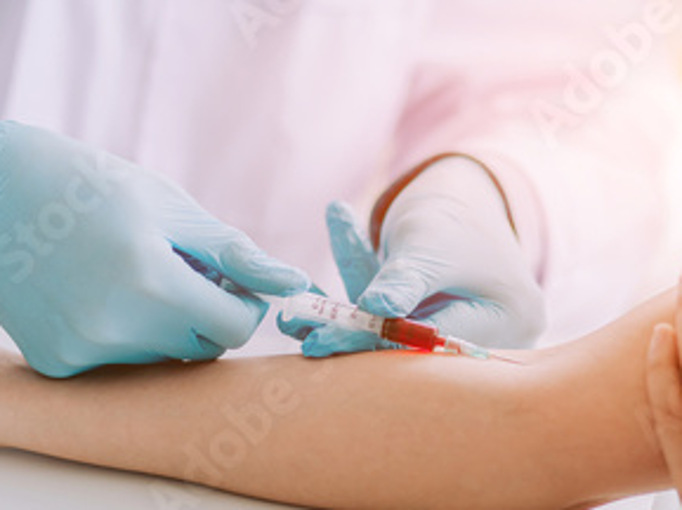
Determine the distance from the blue medical glove at x=83, y=246 to the syringe at x=378, y=327. Answer in mm. A rough figure will do. Digits only.
125
What's the distance from my viewpoint to the blue medical glove at x=83, y=246, in mm? A rough figure will do. Digits only.
682
From the camera, how far is the syringe, in mm? A rough figure will do. Digits only.
702
